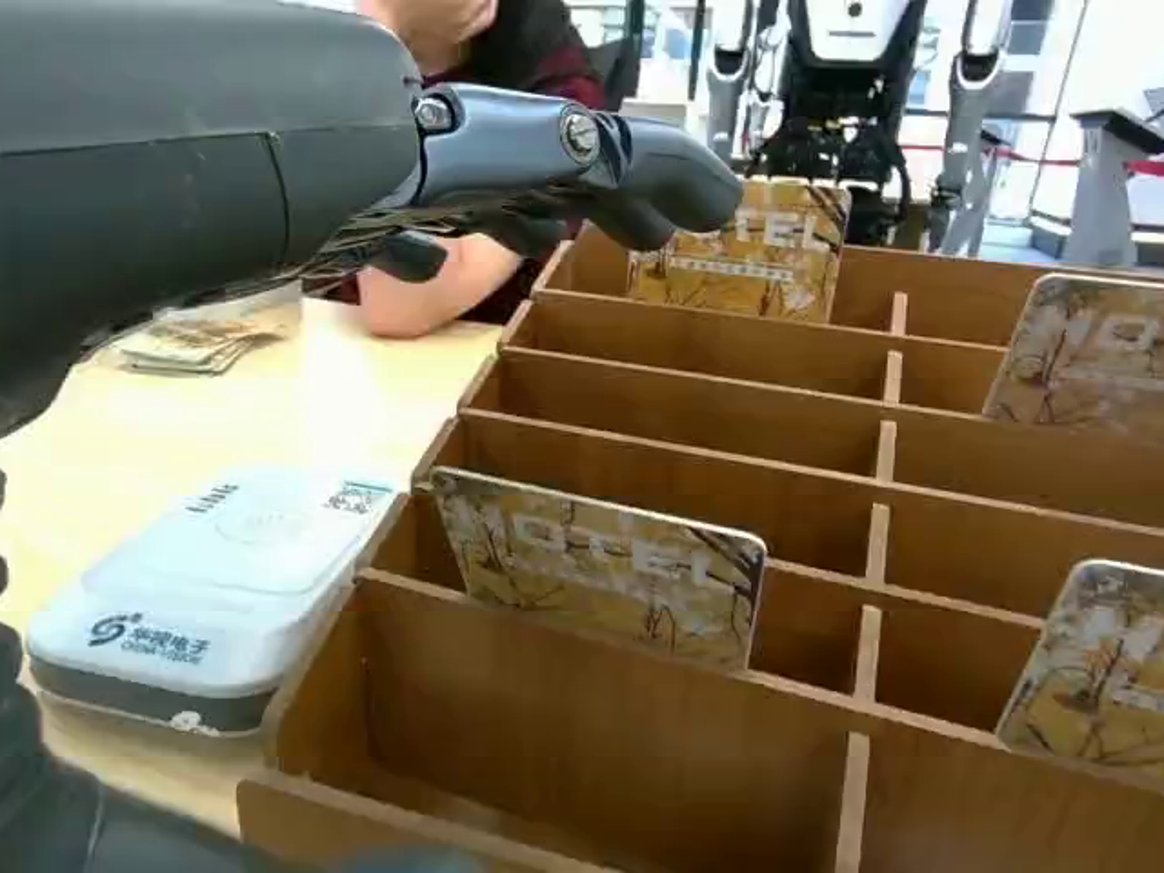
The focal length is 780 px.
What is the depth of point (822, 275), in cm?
22.5
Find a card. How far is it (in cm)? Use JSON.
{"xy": [635, 573], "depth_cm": 13.9}
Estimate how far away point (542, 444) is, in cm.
19.9
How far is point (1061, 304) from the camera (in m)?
0.164
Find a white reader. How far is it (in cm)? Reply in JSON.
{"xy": [164, 644], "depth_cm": 24.2}
